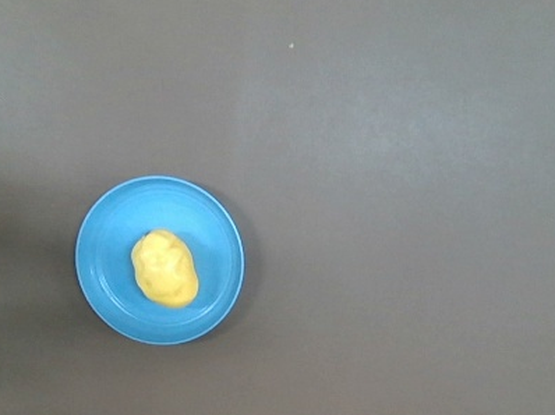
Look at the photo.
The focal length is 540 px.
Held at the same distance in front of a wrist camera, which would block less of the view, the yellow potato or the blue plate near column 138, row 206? The yellow potato.
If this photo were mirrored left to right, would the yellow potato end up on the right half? Yes.
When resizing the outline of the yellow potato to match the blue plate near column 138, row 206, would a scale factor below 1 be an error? Yes.
